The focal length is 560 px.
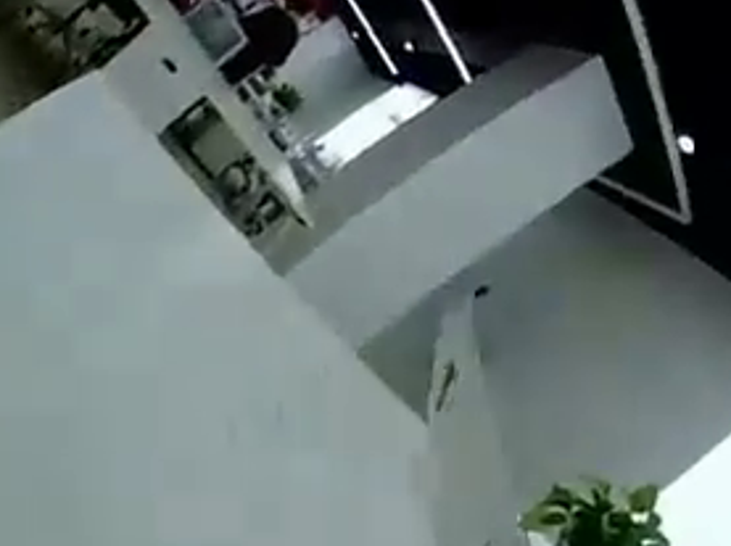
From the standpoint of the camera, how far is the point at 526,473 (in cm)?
271.6

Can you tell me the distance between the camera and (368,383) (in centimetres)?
125.4

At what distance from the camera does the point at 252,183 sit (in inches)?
184.88

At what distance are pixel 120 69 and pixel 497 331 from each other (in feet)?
8.700

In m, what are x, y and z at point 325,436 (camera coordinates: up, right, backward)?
(-0.225, -0.061, -0.763)

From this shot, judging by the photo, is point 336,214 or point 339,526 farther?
point 336,214

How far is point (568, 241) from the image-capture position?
3.666m

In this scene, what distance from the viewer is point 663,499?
2215mm

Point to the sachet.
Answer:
[476, 460]

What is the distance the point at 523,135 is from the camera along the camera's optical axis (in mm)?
2898

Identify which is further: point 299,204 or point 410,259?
point 410,259

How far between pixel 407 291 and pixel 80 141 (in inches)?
101.97

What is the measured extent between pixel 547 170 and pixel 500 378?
126.7cm

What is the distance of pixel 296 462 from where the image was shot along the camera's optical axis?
0.618m

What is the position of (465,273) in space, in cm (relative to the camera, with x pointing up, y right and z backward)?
(0.0, 71.8, -396.7)

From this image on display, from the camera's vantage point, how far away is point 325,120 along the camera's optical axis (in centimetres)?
551.5

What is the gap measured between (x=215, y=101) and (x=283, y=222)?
0.787 metres

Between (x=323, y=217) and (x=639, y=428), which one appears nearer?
(x=639, y=428)
